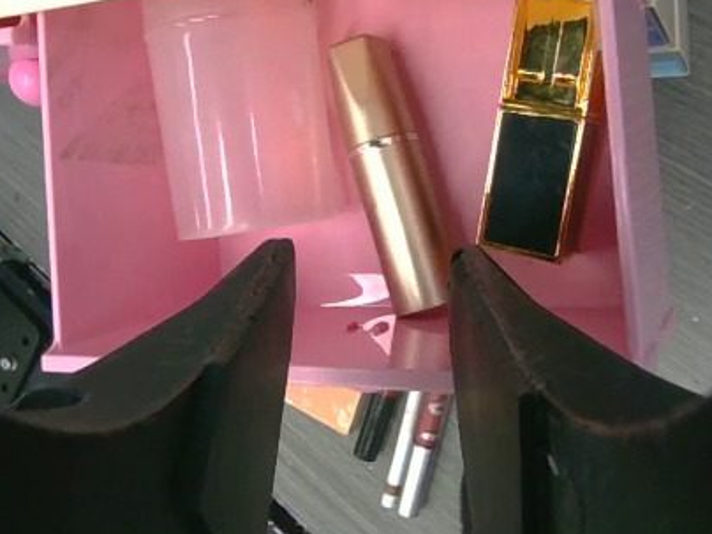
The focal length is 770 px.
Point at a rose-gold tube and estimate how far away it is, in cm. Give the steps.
Location: (399, 200)
Opposite edges: (352, 40), (431, 309)
Size in pixels = sqrt((431 - 352)^2 + (309 - 40)^2) = 280 px
Real size ≈ 7.7 cm
Distance from the camera = focal length * real size / size in pixels = 770 * 7.7 / 280 = 21.2 cm
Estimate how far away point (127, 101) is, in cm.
22.6
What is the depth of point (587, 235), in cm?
19.8
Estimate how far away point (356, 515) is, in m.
0.420
